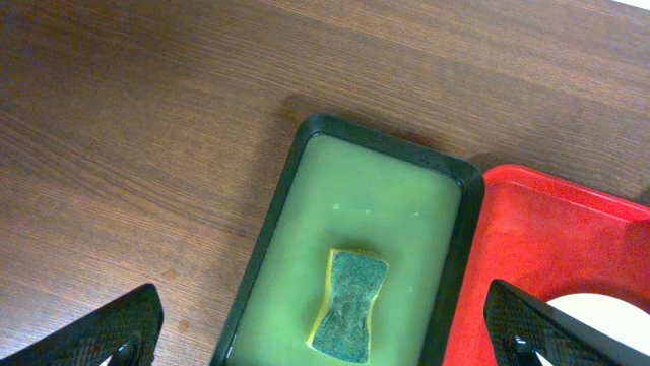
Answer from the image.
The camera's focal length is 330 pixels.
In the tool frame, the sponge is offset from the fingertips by 1.3 cm to the right, 18.0 cm down and 13.3 cm forward.
